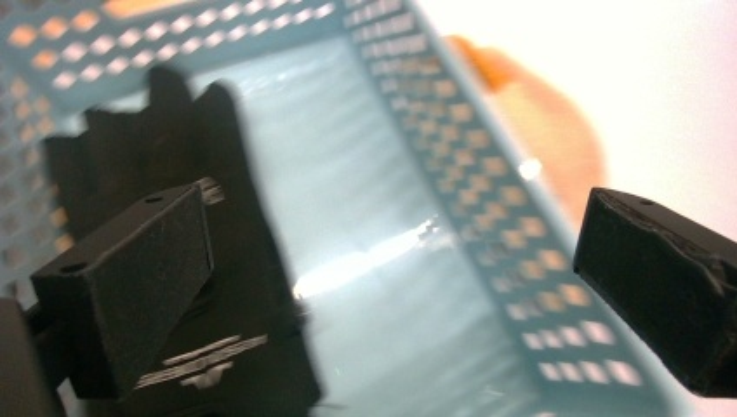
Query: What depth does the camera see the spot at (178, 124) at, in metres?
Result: 0.199 metres from the camera.
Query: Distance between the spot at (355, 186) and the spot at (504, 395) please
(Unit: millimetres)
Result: 137 millimetres or so.
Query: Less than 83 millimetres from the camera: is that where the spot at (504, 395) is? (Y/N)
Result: N
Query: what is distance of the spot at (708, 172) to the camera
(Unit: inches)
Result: About 10.1 inches.
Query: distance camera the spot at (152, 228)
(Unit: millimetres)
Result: Maybe 66 millimetres.
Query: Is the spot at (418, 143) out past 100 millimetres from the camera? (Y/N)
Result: Y
